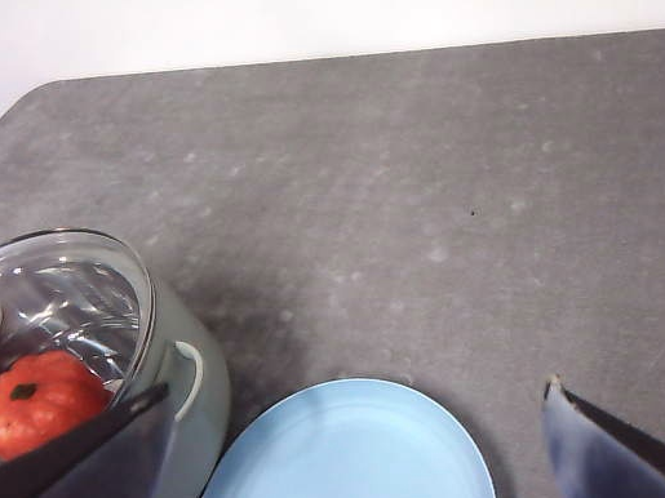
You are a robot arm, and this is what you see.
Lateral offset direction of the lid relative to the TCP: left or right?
Left.
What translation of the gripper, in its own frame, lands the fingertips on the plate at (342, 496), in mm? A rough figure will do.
10 millimeters left / 207 millimeters down / 205 millimeters forward.
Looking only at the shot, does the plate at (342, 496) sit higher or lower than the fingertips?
Lower.
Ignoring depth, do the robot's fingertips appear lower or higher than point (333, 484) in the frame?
Higher.
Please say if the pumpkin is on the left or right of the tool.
Left.
